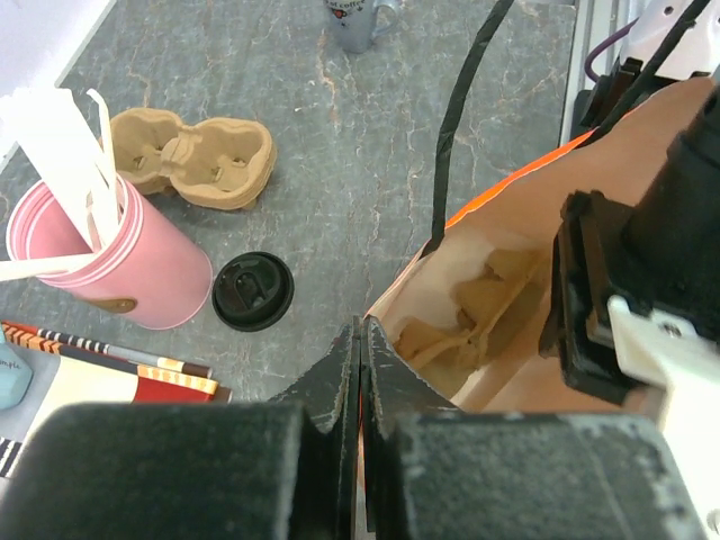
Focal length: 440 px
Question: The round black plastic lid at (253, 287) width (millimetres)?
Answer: 86 millimetres.

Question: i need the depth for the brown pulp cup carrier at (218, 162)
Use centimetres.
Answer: 52.4 centimetres.

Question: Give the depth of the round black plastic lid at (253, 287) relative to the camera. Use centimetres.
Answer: 46.0 centimetres.

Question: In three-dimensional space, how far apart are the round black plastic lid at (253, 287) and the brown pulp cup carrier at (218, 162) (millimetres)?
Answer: 170 millimetres.

